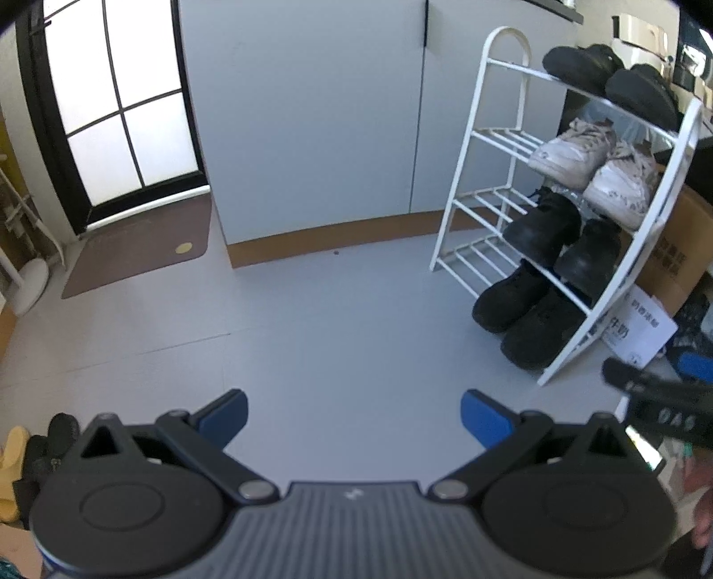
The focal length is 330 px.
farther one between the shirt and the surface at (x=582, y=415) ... No shirt in this image.
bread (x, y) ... No bread visible.
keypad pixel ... Not in the image.
depth of the surface at (x=222, y=62) ... 41.6 centimetres.
the brown doormat distance to camera ... 83.2 centimetres.
